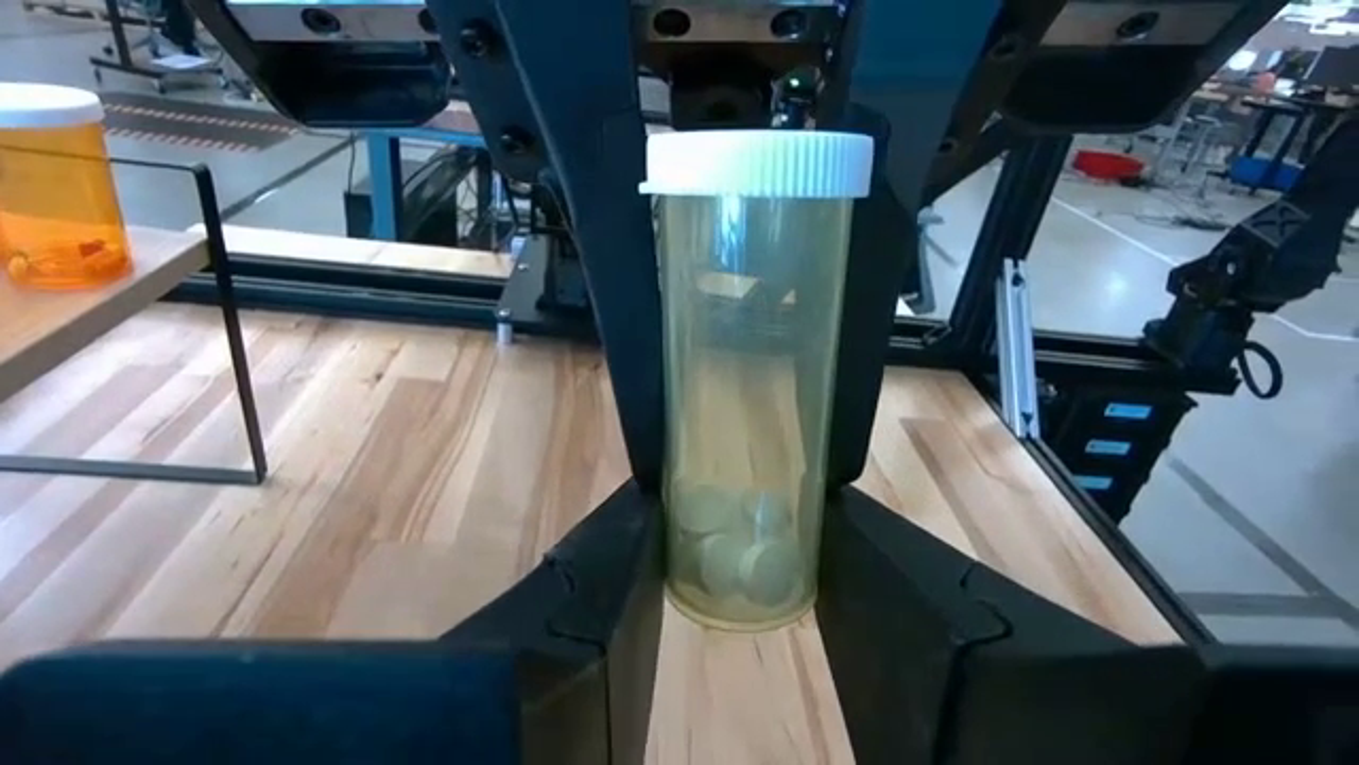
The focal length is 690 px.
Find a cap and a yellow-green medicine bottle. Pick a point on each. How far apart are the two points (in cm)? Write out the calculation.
Cap: pixel (761, 162), depth ≈ 7.5 cm
Yellow-green medicine bottle: pixel (744, 383), depth ≈ 8.5 cm
Offset in the image plane ≈ 2.4 cm
Depth offset = 8.5 - 7.5 = 1.0 cm
Distance = √(offset in the image plane² + depth offset²) = √(2.4² + 1.0²) = 2.6 cm
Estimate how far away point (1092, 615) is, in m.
0.386
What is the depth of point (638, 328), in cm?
9.5
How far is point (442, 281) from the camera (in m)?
0.622
